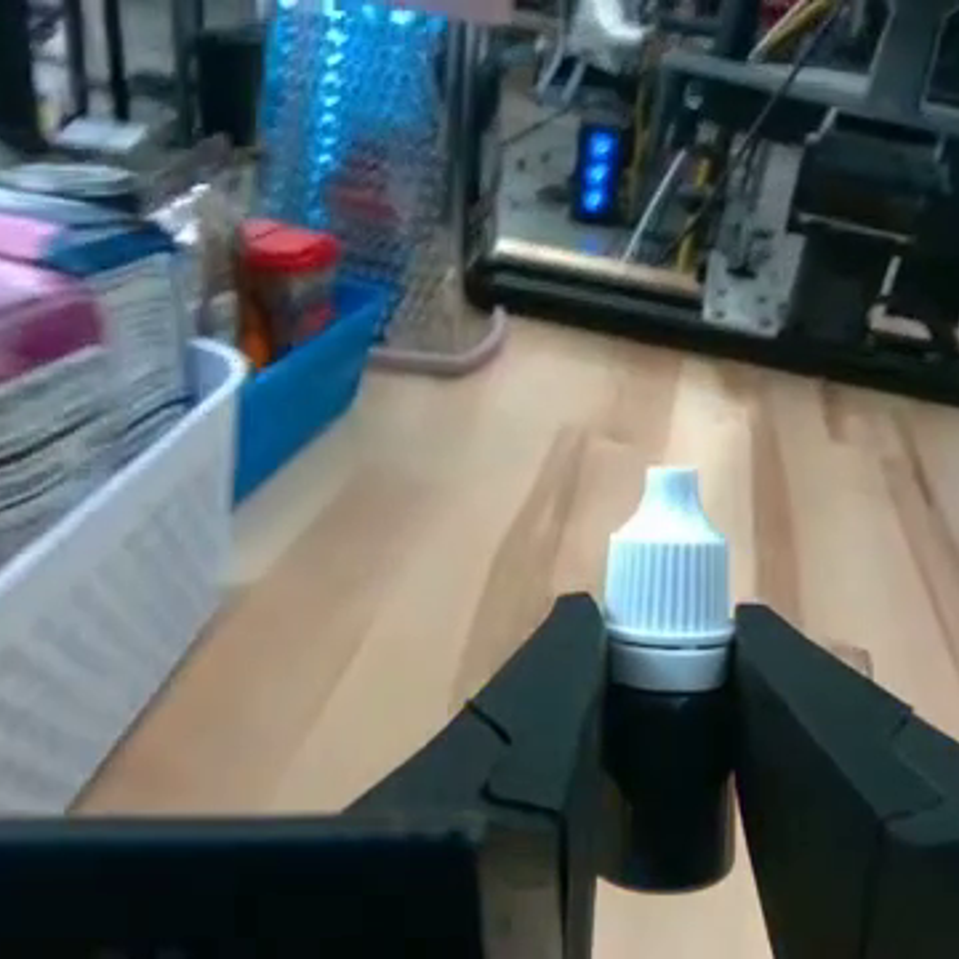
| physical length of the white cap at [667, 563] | 0.027 m |
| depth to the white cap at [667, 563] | 0.098 m |
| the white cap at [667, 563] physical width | 0.014 m |
